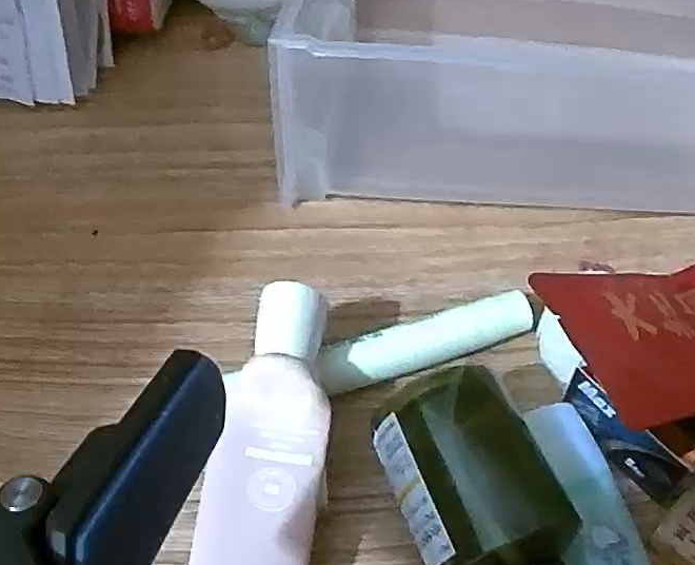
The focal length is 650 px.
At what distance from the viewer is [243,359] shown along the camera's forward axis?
0.221 m

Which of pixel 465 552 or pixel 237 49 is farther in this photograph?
pixel 237 49

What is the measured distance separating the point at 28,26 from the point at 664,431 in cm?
32.0

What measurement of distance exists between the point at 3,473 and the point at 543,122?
0.762ft

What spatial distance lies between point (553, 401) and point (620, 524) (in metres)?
0.054

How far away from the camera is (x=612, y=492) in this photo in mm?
169

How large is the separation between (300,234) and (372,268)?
0.110 ft

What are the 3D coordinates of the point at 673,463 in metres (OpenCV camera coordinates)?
(0.090, 0.056, 0.164)

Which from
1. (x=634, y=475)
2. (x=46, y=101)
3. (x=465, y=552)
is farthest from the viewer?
(x=46, y=101)

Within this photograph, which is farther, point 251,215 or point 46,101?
point 46,101

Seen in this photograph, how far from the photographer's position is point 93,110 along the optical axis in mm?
314

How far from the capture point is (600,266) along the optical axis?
0.242 metres

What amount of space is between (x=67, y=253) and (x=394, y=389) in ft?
0.470

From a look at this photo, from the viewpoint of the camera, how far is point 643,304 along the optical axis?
176mm

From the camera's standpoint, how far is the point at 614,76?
0.208 meters

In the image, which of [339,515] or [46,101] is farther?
[46,101]

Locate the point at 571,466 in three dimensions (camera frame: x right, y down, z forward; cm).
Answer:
(6.3, 5.6, 17.7)

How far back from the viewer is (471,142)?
241mm

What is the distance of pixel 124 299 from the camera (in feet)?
0.777

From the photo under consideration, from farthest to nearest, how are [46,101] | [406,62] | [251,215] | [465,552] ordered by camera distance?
[46,101]
[251,215]
[406,62]
[465,552]

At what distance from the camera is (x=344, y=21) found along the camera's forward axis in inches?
13.36

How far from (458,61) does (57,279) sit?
0.176 metres

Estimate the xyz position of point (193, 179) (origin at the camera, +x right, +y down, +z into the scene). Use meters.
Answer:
(-0.070, -0.043, 0.281)
